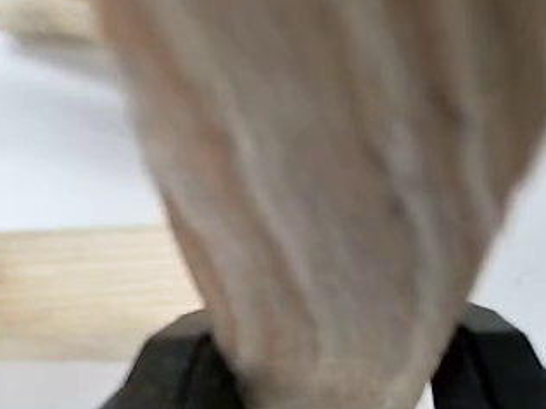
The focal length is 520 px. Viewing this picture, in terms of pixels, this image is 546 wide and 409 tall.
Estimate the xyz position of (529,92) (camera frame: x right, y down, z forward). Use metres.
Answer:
(0.021, -0.009, 0.044)

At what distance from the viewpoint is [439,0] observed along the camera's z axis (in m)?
0.041

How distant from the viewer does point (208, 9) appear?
4.4 centimetres

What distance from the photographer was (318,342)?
6.5 cm

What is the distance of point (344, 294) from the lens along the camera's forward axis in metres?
0.060

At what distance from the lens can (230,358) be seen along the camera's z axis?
0.230 feet

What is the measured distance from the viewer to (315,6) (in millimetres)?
43

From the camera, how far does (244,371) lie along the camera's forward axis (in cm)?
7.2

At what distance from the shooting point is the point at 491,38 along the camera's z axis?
42 millimetres

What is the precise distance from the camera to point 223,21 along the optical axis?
0.146 ft
